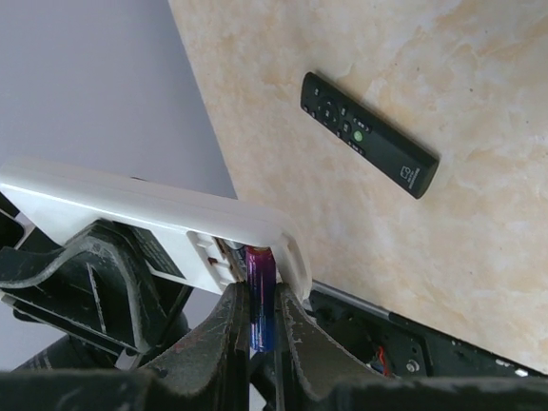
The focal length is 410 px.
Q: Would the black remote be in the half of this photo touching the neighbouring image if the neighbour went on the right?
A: yes
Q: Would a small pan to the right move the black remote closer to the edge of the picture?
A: no
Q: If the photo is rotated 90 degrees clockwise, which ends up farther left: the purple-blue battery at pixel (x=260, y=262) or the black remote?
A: the purple-blue battery
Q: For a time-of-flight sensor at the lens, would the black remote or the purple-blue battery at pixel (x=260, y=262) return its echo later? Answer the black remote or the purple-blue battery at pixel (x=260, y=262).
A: the black remote
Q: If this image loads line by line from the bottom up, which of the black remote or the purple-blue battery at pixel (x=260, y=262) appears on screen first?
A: the purple-blue battery
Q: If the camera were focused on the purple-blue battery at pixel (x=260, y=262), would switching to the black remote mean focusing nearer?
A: no
